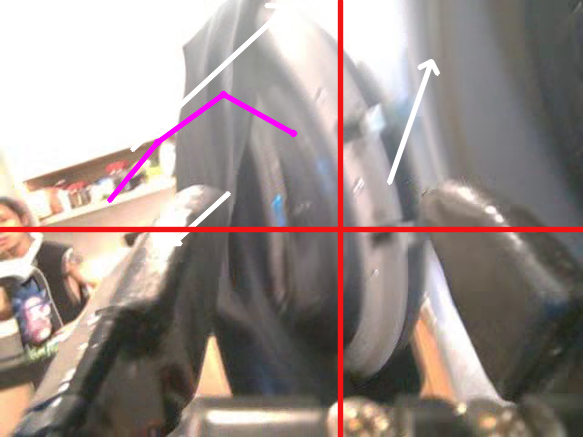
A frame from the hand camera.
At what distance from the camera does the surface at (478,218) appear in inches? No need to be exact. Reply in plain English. Seen from the camera, the surface at (478,218) lies at a depth of 3 inches.
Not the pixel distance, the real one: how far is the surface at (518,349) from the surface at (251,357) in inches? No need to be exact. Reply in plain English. The surface at (518,349) and the surface at (251,357) sit about 13 inches from each other.
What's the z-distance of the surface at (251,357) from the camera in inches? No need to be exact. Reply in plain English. The camera depth at the surface at (251,357) is 15 inches.
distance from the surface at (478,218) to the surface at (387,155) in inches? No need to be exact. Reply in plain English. The surface at (478,218) and the surface at (387,155) are 8 inches apart.
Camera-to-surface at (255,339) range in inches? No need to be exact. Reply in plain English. The range from the camera to the surface at (255,339) is 14 inches.
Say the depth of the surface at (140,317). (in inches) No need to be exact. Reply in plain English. The camera sees the surface at (140,317) at a depth of 2 inches.
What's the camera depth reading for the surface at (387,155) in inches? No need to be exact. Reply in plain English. The distance from the camera to the surface at (387,155) is 11 inches.
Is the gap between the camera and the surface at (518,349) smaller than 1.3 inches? No.
